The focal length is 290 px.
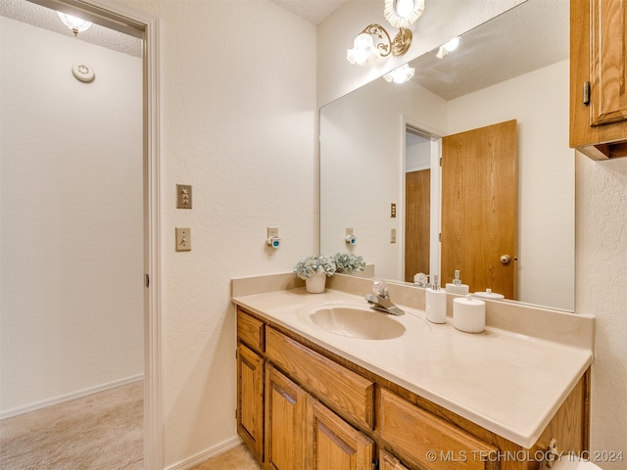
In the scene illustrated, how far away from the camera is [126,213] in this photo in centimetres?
215

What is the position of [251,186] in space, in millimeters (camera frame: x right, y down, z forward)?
(-344, -268, 1581)

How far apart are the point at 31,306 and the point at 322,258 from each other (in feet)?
6.17

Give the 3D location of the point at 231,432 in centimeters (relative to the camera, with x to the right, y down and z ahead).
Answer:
(-43, 105, 152)

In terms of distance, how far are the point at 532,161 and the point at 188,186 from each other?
4.62ft

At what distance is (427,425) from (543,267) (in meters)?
0.69

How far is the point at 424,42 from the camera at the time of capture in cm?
128

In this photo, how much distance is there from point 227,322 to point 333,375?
31.9 inches

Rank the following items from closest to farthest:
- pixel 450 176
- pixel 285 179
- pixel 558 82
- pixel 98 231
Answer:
1. pixel 558 82
2. pixel 450 176
3. pixel 285 179
4. pixel 98 231

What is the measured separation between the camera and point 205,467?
4.55 ft

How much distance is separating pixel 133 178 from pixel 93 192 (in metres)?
0.27

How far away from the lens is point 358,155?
168cm

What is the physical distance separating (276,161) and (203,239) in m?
0.62

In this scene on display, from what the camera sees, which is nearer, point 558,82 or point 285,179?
point 558,82

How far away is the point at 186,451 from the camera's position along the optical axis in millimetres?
1385

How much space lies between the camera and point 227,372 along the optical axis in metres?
1.51

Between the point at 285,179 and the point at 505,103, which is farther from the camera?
the point at 285,179

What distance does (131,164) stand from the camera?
2.16 meters

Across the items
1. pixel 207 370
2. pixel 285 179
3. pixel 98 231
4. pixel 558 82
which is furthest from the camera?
pixel 98 231

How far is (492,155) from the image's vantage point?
108 cm

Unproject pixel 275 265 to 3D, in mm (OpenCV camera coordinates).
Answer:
(-221, 181, 1681)

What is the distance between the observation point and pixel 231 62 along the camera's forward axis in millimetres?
1513
